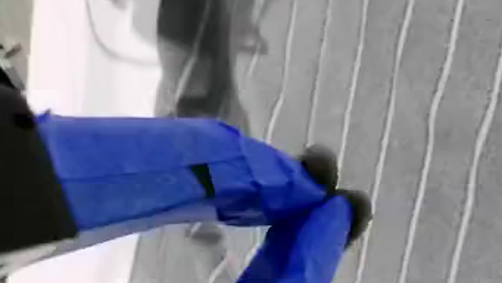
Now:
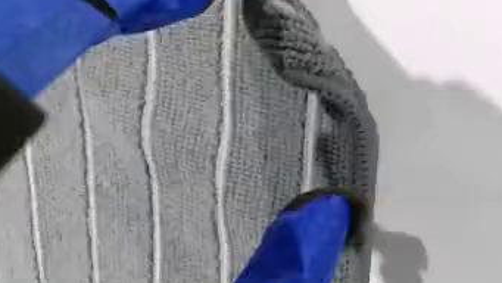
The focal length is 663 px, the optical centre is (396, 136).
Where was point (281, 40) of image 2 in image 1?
out of view
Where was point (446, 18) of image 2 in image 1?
out of view
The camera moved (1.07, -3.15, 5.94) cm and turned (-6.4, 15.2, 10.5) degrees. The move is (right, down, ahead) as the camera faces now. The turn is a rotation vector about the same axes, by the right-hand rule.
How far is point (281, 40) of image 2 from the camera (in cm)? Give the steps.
In image 1: out of view, so can't triangulate
Depth ≈ 16.0 cm
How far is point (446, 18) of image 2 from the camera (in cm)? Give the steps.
In image 1: out of view, so can't triangulate
Depth ≈ 15.0 cm
